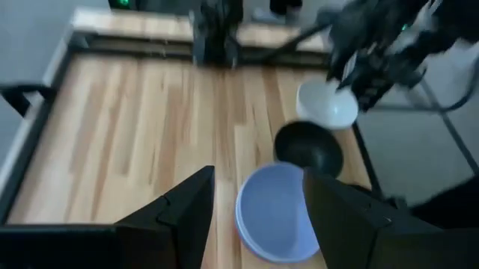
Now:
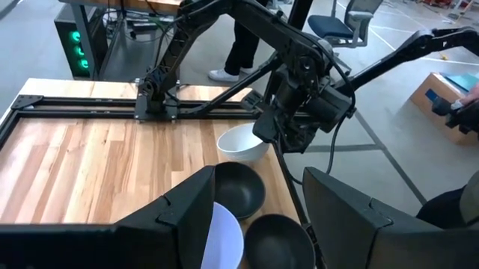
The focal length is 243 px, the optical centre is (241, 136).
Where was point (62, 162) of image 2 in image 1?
[121, 106]
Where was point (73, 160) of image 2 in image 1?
[132, 105]
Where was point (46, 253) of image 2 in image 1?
on the gripper
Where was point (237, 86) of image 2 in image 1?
[313, 28]
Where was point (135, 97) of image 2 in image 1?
[191, 38]
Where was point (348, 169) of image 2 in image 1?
[398, 131]
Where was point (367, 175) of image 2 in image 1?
[419, 139]
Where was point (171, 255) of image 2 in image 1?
on the gripper
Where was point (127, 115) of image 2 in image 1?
[184, 57]
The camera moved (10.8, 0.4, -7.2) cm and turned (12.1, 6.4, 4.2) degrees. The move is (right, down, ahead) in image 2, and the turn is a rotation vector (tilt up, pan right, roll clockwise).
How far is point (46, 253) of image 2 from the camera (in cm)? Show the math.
Match in image 1: it moves with the camera, so can't triangulate
Estimated depth: about 3.5 cm
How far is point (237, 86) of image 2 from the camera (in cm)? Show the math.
Match in image 1: (313, 28)
Lens distortion: small
Without the rotation = (313, 28) rotated by (-12.1, -6.4, -4.2) degrees = (275, 83)
Parallax in x = 275 - 237 = 38 px
Pixels from centre = 275 - 241 = 34 px
Depth = (focal length * move right - pixels from centre * move ahead) / parallax = (243 * 10.8 - 34 * (-7.2)) / 38 = (2624.4 - (-244.8)) / 38 = 2869.2 / 38 = 75.5 cm
